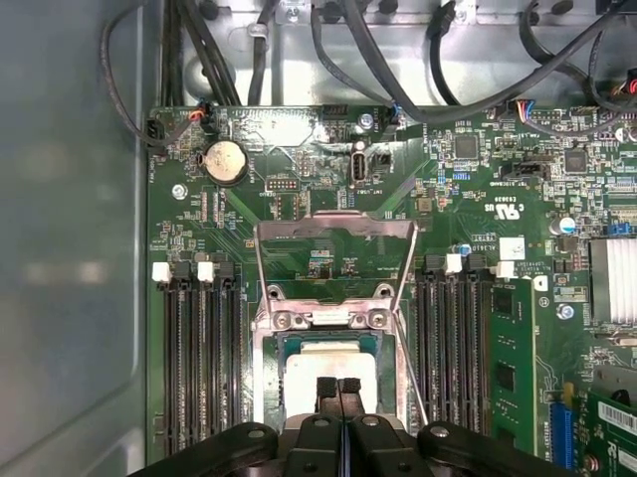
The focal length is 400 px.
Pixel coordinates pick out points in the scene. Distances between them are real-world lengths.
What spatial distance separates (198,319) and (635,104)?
24.4cm

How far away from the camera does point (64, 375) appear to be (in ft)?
0.43

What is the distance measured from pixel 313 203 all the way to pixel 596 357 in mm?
165

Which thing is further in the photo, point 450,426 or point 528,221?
point 528,221

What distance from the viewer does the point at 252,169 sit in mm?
200

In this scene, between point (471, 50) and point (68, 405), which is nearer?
point (68, 405)

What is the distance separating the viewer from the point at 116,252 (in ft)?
0.56

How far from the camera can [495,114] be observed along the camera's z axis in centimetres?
20.5

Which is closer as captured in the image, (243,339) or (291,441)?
(291,441)

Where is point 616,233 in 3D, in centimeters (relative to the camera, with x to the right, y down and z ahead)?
(15.4, -0.5, 20.1)

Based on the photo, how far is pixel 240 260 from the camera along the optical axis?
0.646 ft

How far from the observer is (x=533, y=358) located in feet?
0.54

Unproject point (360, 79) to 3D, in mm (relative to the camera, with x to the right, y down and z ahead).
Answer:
(25, -90, 218)

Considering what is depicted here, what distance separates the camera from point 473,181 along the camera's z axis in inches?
7.97

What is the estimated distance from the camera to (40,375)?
0.12 m

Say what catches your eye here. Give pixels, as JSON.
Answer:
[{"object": "cpu cover", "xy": [333, 225]}]

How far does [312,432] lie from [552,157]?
0.18m

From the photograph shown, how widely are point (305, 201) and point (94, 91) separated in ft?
0.33
